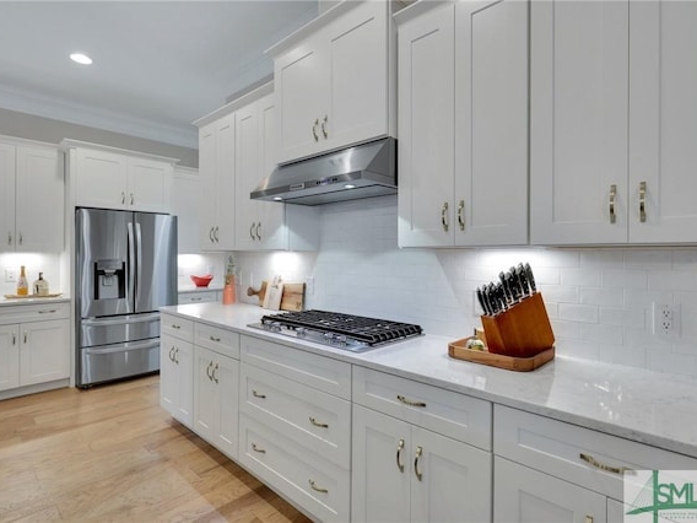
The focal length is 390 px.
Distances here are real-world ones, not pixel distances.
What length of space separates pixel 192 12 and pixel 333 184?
1904mm

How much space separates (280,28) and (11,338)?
3.81 meters

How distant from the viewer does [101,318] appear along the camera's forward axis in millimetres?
4205

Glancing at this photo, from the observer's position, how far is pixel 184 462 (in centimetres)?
264

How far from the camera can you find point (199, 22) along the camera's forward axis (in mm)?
2934

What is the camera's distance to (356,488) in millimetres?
1694

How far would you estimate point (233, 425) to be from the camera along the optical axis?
7.99 feet

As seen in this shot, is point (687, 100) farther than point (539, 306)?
No

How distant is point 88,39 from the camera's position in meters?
3.20

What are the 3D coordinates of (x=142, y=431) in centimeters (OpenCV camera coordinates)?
(-163, 135, 312)

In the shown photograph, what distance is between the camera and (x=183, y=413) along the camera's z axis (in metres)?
2.95

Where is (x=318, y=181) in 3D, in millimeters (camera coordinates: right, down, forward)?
(-160, -430, 2084)

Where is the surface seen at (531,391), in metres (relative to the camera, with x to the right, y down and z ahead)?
(0.60, 0.43, 1.26)

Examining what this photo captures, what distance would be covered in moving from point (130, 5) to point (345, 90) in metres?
1.86

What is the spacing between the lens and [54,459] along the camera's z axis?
2704 mm

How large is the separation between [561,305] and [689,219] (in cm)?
62

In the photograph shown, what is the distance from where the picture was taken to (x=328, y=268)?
2.77 meters

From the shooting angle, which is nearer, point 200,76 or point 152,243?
point 200,76

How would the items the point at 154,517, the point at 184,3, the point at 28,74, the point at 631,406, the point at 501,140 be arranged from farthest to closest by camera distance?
the point at 28,74 → the point at 184,3 → the point at 154,517 → the point at 501,140 → the point at 631,406

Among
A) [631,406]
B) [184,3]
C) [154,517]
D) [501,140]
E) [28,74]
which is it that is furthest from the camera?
[28,74]

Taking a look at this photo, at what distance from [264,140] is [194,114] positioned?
8.66ft

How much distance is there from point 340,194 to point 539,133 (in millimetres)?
1207

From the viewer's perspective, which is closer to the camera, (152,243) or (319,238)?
(319,238)
